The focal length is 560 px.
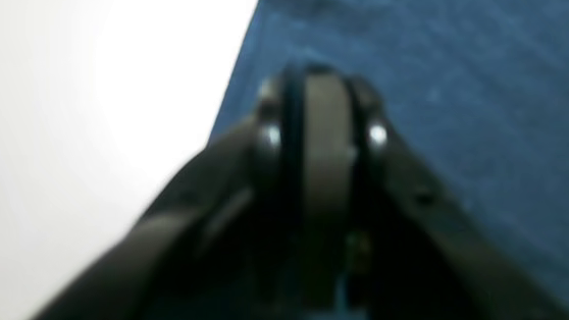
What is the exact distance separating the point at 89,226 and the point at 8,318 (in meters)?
0.03

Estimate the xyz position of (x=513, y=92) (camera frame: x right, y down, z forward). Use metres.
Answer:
(0.082, -0.024, 0.195)

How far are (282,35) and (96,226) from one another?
8.5 cm

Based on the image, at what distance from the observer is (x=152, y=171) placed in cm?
16.4

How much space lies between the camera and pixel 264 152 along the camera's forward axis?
0.318 ft

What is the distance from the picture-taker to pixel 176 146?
0.550 feet

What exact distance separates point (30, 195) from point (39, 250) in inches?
0.64

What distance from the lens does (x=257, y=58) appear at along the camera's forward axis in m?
0.18

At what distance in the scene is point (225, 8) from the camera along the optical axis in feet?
0.61

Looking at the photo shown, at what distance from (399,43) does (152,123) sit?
0.09m

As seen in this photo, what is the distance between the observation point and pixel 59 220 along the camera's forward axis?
0.16 metres

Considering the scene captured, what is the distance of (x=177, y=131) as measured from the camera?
16.9cm

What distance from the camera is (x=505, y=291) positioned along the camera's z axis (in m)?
0.07

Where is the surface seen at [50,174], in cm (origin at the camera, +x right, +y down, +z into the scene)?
(-6.6, 0.4, 16.0)

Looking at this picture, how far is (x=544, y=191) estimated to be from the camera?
0.19 metres

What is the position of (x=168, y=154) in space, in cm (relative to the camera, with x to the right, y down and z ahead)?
(-3.4, -0.2, 16.7)
